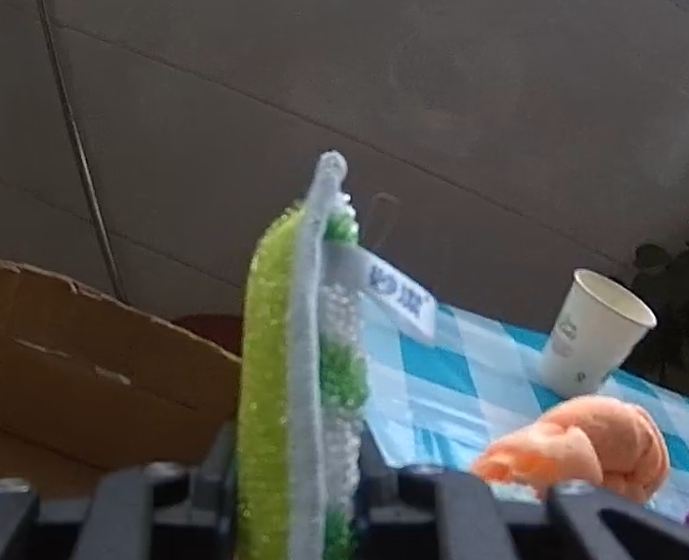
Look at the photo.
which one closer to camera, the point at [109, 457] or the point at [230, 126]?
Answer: The point at [109, 457]
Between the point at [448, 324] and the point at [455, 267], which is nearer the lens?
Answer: The point at [448, 324]
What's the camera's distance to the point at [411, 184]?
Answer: About 39.9 in
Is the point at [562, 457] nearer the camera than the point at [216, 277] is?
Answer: Yes
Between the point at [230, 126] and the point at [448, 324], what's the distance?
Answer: About 23.6 in
